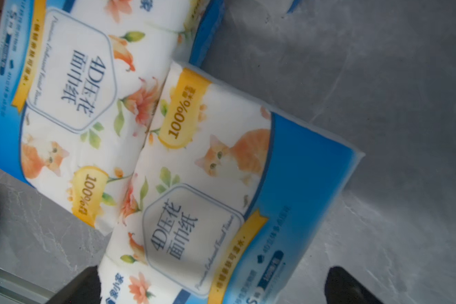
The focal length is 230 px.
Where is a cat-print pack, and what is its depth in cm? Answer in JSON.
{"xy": [107, 11], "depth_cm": 9.8}
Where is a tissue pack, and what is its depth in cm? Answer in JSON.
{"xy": [240, 176], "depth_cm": 9.8}
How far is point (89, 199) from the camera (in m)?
0.11
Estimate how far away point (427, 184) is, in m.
0.15
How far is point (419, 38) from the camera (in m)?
0.14
